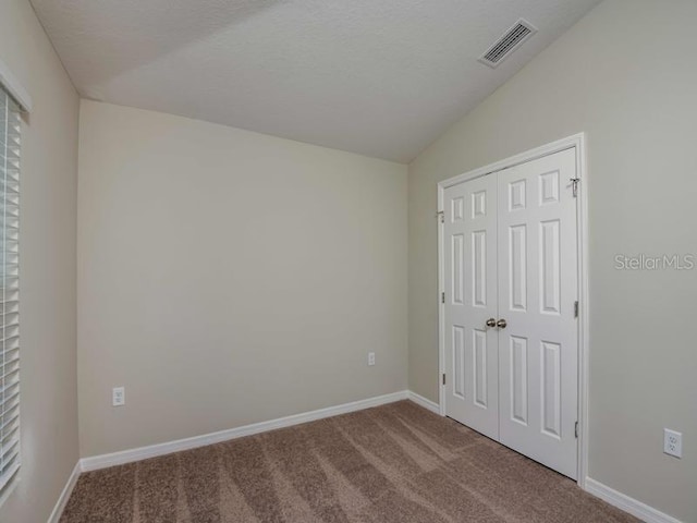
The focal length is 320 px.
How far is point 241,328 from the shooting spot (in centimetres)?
260

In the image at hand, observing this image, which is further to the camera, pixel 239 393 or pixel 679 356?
pixel 239 393

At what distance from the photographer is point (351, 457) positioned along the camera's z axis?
2.30 m

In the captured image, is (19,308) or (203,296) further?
(203,296)

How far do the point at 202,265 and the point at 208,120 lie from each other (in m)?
1.11

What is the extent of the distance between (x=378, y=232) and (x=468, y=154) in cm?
109

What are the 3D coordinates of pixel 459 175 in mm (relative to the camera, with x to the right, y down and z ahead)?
(952, -736, 2797)

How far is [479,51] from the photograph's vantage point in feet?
6.88

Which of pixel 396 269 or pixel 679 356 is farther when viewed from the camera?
pixel 396 269

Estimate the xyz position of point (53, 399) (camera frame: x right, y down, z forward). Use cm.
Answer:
(-156, 73, 172)

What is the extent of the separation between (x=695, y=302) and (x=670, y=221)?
16.0 inches

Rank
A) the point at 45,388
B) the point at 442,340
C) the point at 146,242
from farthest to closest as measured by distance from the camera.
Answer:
the point at 442,340 > the point at 146,242 > the point at 45,388

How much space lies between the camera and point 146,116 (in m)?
2.31

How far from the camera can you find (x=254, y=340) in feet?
8.70

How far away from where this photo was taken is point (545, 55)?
7.07 ft

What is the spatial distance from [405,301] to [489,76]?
210 centimetres

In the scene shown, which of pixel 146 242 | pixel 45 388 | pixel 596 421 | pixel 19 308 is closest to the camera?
pixel 19 308

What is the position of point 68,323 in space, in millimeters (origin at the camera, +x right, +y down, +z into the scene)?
(-1680, 369, 1946)

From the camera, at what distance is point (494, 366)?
250 centimetres

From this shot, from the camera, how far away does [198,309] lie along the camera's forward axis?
2.44 meters

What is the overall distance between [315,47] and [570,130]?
1649 millimetres

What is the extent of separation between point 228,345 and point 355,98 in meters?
2.12

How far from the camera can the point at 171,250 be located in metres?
2.37
